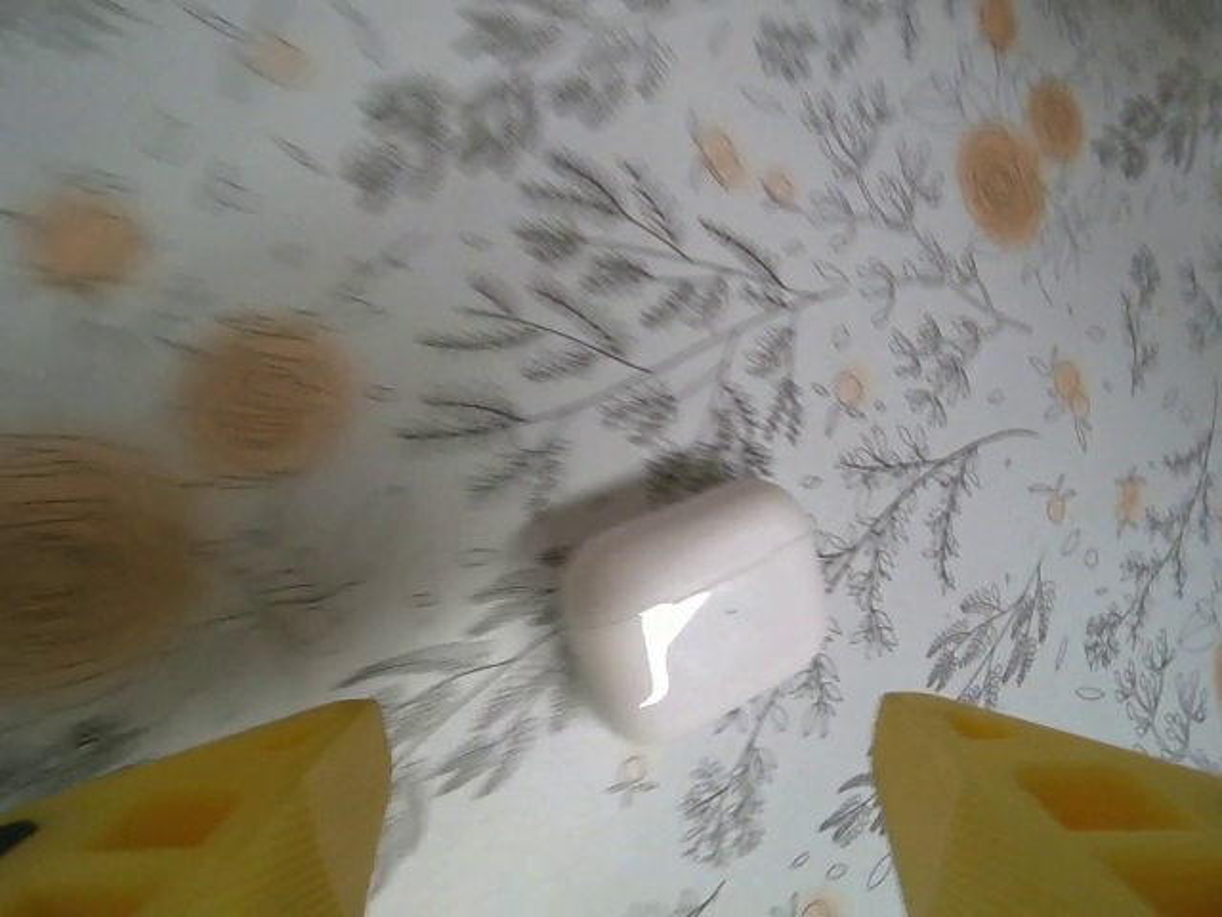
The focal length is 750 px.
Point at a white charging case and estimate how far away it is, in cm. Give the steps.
Position in the image: (694, 600)
Opposite edges: (659, 510), (734, 706)
Apparent span = √((734 − 659)² + (706 − 510)²) = 210 px
Physical span ≈ 4.2 cm
Depth = focal length × physical span ÷ apparent span = 750 × 4.2 ÷ 210 = 15.0 cm
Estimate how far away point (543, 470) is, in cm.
15.6
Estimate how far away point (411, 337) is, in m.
0.15
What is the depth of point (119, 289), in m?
0.12
